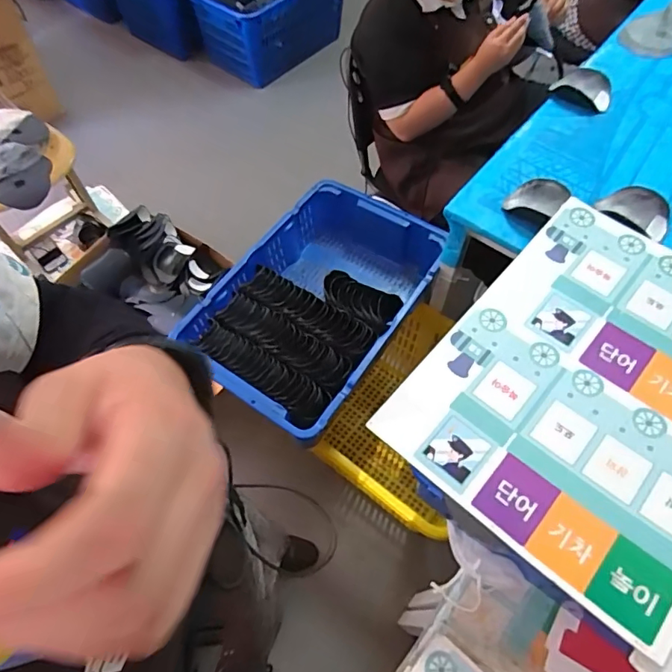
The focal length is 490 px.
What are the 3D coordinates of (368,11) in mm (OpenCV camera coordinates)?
(77, -787, 1202)

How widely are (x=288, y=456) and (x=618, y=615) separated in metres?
1.14

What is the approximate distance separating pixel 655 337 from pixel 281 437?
1132mm

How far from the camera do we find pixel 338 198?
1.38 m

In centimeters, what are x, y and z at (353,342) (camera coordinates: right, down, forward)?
(3.9, 1.5, 115.2)

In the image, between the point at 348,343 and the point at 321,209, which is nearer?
the point at 348,343

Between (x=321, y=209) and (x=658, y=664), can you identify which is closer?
(x=658, y=664)

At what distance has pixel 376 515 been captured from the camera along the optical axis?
1.46 meters

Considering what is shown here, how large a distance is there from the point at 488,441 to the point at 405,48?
3.334 feet

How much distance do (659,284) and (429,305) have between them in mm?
646

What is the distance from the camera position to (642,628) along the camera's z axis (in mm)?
532

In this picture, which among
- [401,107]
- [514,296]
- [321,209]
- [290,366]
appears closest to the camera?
[514,296]

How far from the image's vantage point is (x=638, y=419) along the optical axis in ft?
2.16

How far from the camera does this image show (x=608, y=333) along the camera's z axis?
72.3 centimetres

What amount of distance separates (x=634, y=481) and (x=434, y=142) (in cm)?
101.0

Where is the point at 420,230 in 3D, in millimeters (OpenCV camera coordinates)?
(220, -280, 1317)

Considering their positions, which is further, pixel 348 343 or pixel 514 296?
pixel 348 343

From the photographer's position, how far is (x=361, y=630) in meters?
1.32

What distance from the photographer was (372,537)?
1.44 m

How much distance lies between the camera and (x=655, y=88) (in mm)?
1301

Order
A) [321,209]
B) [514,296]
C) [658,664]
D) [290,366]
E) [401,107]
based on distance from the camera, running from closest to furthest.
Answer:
[658,664], [514,296], [290,366], [401,107], [321,209]

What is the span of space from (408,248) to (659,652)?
1020 mm

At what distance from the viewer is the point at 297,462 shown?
1.57 m
